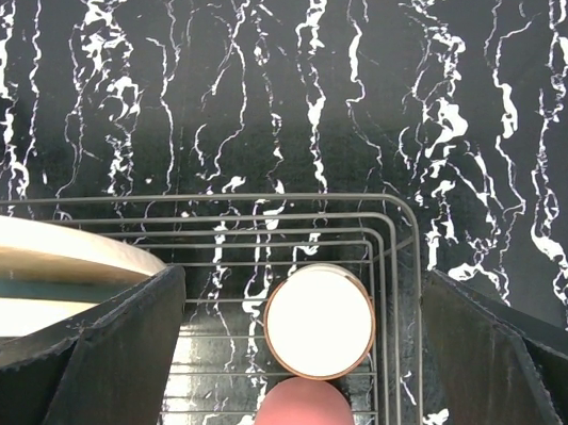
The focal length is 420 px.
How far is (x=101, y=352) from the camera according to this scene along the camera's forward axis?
0.298 ft

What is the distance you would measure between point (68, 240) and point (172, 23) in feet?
0.95

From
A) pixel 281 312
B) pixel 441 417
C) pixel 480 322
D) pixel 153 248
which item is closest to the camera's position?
pixel 480 322

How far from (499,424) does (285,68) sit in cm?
37.0

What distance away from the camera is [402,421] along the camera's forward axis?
33.9 cm

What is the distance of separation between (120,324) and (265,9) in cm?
39.0

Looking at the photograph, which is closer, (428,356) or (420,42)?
(428,356)

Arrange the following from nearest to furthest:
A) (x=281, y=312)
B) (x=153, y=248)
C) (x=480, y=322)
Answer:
1. (x=480, y=322)
2. (x=281, y=312)
3. (x=153, y=248)

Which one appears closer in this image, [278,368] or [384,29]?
[278,368]

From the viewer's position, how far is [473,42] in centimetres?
39.1

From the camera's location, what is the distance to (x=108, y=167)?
15.86 inches

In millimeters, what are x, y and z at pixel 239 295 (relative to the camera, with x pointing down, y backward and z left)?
(74, -370, 39)

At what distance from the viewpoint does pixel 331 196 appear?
33.7 centimetres

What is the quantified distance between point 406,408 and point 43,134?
0.42 metres

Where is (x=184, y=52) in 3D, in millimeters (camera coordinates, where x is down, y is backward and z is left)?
(-156, -417, 97)

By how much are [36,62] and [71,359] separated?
0.44m

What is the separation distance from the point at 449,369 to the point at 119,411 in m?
0.09

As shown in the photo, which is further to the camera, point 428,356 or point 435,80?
point 435,80

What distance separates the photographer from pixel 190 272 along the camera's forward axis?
378 mm

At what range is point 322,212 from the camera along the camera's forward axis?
0.38 m

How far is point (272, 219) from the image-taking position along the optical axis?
0.38 m

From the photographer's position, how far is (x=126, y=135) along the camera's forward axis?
1.335 feet

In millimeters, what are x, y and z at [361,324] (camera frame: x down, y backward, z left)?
(68, -250, -47)
